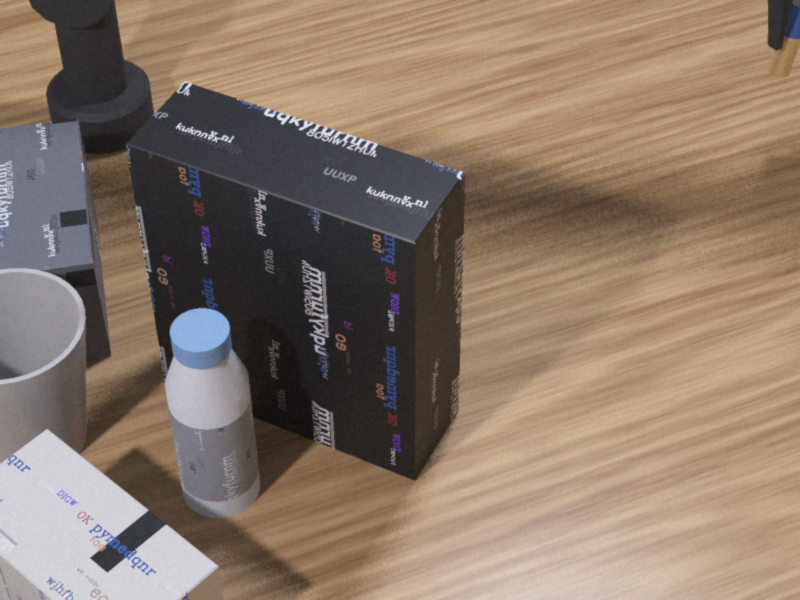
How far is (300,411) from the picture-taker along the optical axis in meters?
0.934

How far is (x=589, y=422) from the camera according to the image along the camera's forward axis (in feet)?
3.142

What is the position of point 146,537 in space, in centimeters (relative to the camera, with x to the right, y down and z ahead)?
(-12.4, 11.6, 80.7)

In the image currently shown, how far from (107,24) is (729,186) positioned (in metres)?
0.423

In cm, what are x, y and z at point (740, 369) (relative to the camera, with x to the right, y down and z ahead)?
(20.3, 4.2, 98.5)

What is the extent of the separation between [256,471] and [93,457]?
3.99 inches

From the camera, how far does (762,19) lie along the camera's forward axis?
4.016ft

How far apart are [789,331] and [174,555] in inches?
16.43

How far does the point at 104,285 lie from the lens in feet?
3.402

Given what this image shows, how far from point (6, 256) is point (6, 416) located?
0.353 ft

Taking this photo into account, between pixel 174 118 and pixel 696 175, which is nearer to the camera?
pixel 174 118

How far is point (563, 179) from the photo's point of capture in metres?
1.103

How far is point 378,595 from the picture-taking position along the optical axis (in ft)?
2.875

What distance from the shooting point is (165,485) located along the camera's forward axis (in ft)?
3.044

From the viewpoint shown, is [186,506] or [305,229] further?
[186,506]

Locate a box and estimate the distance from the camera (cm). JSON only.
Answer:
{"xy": [53, 215], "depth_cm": 96.5}

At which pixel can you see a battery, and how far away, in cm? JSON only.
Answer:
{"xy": [788, 46], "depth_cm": 105.0}

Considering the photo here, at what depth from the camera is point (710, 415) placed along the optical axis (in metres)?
0.961

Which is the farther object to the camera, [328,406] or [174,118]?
[328,406]
